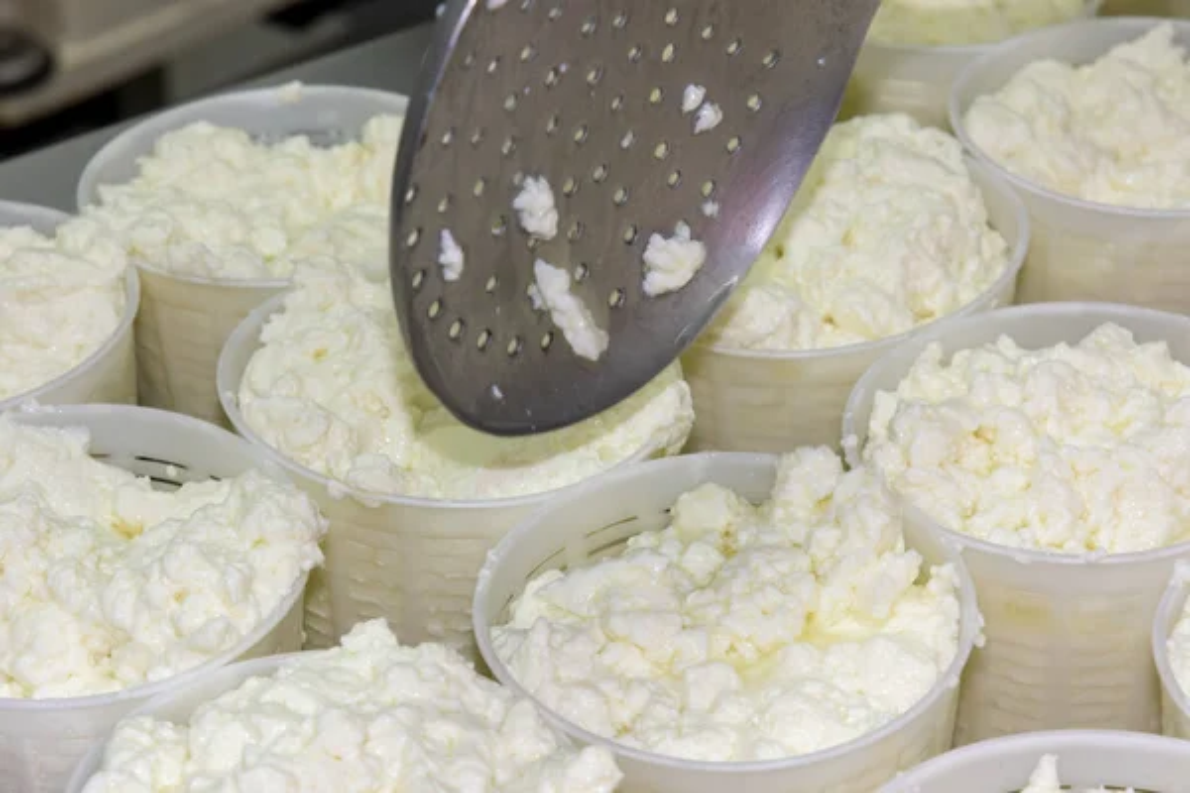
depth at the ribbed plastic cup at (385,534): 59.1 centimeters
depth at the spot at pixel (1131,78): 71.4 centimeters
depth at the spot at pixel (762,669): 56.1 centimeters
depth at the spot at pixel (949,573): 56.4 centimeters
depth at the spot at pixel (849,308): 63.9 centimeters
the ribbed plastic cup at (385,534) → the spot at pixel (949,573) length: 13.2 centimeters
